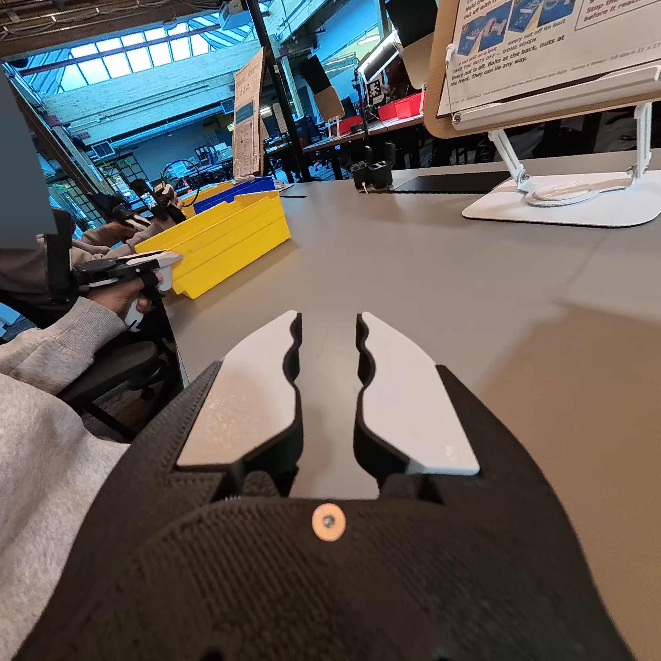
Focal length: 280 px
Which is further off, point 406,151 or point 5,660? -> point 406,151
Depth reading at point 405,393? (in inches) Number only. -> 3.3
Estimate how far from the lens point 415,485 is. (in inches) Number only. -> 2.4
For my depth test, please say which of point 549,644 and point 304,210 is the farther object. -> point 304,210
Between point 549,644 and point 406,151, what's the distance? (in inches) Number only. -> 112.0
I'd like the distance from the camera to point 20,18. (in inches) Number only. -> 140.5
